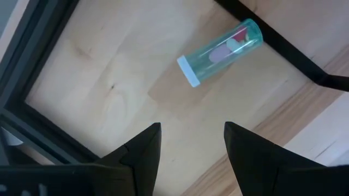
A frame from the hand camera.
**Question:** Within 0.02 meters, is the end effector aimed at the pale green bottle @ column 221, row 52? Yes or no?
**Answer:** no

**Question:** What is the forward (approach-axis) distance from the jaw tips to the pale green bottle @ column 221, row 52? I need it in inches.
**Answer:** 2.1

